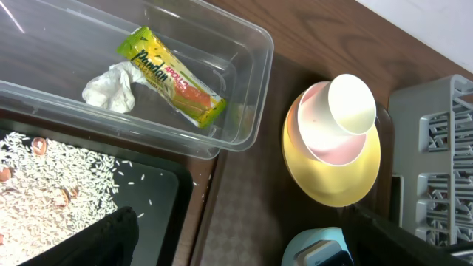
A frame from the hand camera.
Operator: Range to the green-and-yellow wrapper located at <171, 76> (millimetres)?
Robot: approximately 289 millimetres
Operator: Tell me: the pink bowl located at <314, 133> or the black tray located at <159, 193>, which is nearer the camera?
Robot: the black tray
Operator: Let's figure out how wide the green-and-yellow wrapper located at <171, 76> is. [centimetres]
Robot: approximately 4.4 centimetres
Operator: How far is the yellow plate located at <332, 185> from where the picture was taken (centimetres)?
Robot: approximately 37.0 centimetres
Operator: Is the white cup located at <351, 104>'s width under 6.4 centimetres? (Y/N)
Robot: N
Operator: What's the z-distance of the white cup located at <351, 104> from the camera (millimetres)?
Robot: approximately 306 millimetres
